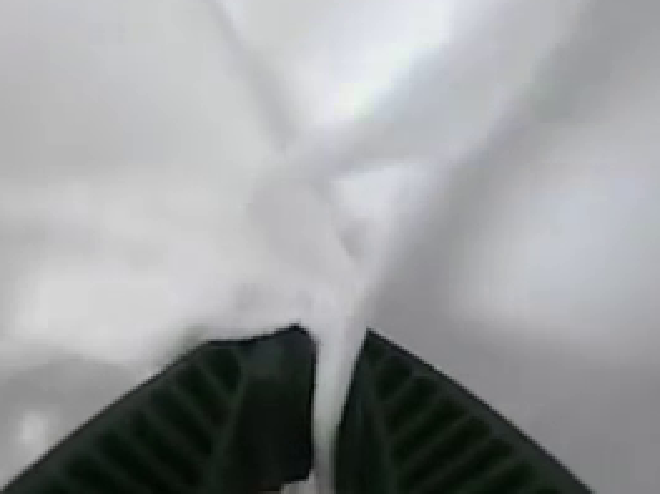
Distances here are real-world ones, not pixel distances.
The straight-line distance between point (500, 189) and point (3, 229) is 5.5 cm.
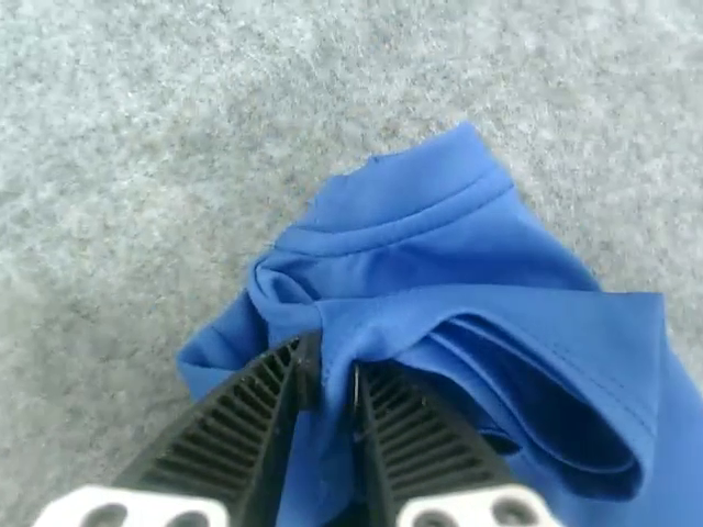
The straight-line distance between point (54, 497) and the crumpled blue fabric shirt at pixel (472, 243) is 15.1 cm.
